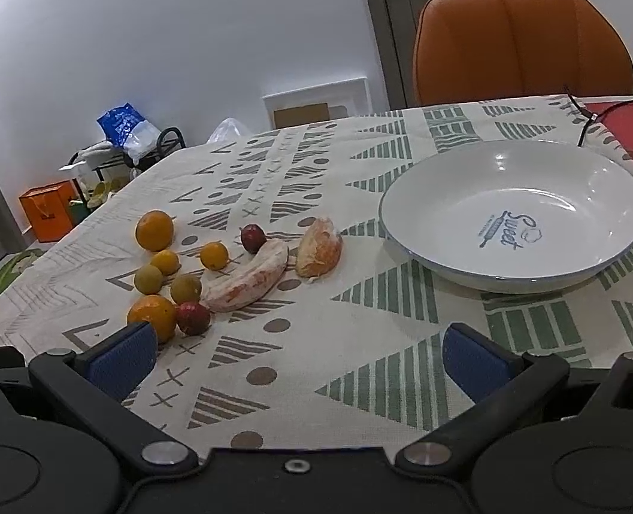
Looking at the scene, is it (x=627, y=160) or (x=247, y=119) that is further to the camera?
(x=247, y=119)

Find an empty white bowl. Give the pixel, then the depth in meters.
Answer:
[516, 215], 0.341 meters

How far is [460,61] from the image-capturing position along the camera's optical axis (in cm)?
77.5

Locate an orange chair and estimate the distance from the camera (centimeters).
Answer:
[525, 48], 77.6 centimeters

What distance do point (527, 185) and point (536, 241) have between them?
0.252ft

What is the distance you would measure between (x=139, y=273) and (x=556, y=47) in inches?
34.23

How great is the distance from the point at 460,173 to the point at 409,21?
1498 mm

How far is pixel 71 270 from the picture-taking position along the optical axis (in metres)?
0.453

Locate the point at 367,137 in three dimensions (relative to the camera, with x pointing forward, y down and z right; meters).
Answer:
(0.564, -0.154, 0.067)

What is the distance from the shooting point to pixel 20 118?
7.171ft

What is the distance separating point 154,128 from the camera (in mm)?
2013

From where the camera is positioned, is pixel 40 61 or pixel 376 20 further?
pixel 40 61

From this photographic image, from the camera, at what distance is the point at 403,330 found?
27.7 centimetres

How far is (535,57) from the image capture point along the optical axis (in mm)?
774

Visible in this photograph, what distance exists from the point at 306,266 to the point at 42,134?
2565 mm

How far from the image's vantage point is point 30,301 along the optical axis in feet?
1.353

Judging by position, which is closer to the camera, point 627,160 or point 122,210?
point 627,160

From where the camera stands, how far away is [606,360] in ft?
0.686

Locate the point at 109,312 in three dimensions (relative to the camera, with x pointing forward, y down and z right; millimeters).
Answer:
(365, 52, -183)
